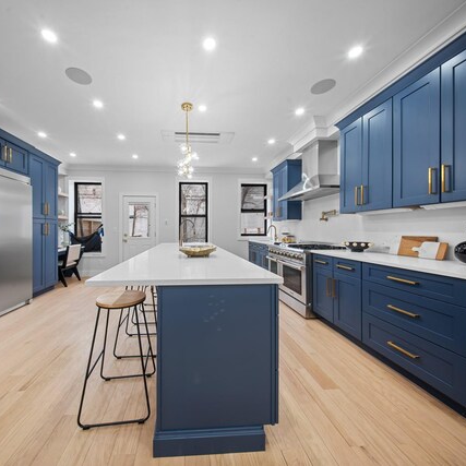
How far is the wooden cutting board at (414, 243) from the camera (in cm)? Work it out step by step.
Edge pixels: (399, 239), (438, 240)
Actual size ≈ 38.2 cm
Size in the image = sqrt((438 - 399)^2 + (240 - 239)^2) = 39 px
Focal length ≈ 250 px
Depth = focal length * actual size / size in the image = 250 * 38.2 / 39 = 244.9 cm
